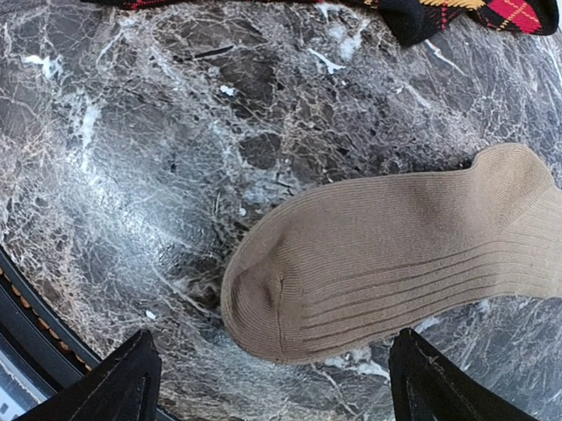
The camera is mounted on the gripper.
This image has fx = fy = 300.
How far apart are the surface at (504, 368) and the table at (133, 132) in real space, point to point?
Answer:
27.8 cm
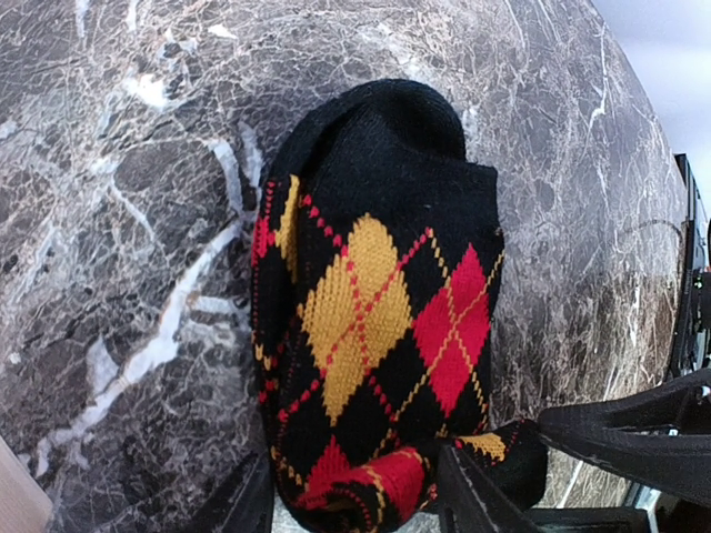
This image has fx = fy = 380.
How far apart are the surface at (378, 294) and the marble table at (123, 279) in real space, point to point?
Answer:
6.7 cm
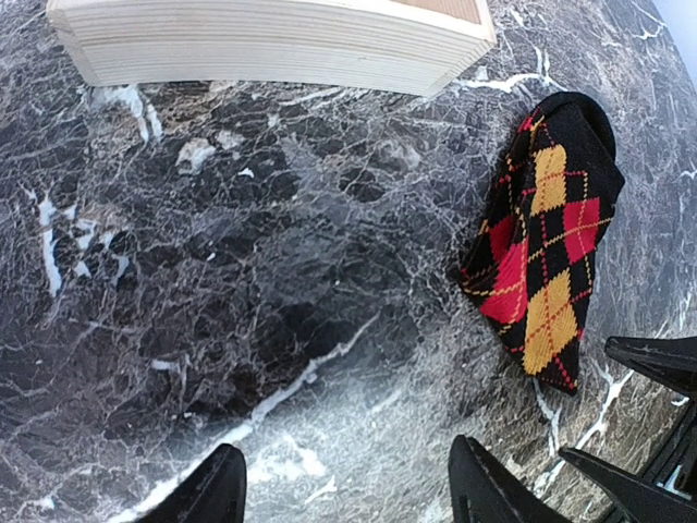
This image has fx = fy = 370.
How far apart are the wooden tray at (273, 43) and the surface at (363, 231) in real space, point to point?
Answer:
8.3 cm
